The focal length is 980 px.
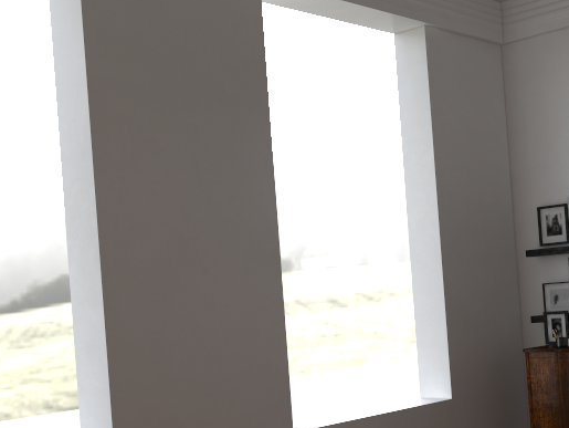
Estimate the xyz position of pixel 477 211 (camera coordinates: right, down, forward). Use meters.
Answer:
(1.50, -0.02, 7.56)

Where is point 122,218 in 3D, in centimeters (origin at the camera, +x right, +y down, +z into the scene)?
(-85, 3, 529)

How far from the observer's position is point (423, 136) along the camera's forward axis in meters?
7.32

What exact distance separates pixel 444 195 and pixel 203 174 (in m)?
2.29

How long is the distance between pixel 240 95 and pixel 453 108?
216 cm

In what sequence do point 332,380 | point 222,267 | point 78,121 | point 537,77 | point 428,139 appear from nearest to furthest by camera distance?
point 78,121 < point 222,267 < point 428,139 < point 537,77 < point 332,380

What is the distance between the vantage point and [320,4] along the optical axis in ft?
22.1

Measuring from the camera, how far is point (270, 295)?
595 cm

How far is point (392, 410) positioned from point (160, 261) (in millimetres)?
2158

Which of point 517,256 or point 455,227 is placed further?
point 517,256

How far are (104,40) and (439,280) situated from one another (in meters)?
3.10

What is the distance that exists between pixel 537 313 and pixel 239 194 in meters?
3.08

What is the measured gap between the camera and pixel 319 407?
1891 centimetres

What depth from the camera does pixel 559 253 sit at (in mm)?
7396

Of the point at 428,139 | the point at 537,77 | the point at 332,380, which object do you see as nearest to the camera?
the point at 428,139

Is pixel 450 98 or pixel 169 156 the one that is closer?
pixel 169 156

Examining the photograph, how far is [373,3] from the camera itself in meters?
6.88

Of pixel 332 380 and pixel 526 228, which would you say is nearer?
pixel 526 228

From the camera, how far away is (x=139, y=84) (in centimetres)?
548

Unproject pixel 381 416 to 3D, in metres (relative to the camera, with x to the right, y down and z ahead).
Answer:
(0.65, 1.37, 6.53)

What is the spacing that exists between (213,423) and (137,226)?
1191mm

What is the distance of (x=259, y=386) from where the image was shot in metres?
5.81

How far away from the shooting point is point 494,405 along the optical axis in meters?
7.45
